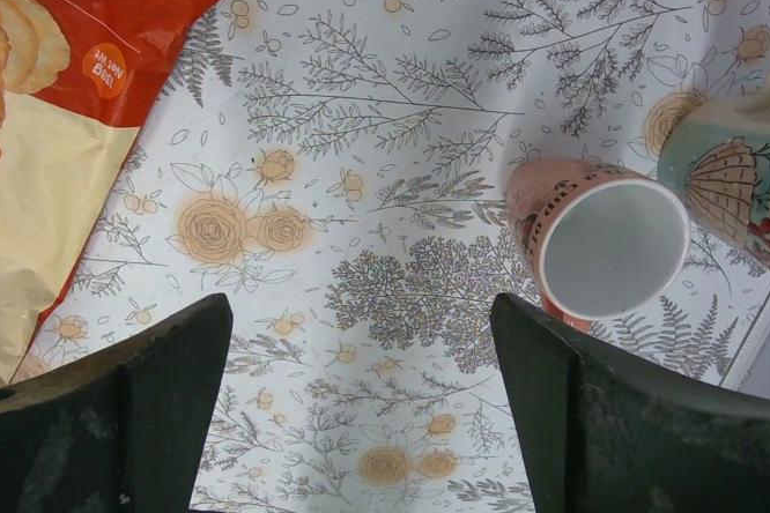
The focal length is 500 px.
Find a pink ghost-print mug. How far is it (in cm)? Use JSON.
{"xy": [598, 221], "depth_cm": 27.1}
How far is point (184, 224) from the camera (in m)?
0.30
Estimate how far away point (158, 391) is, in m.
0.10
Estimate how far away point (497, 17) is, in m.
0.26
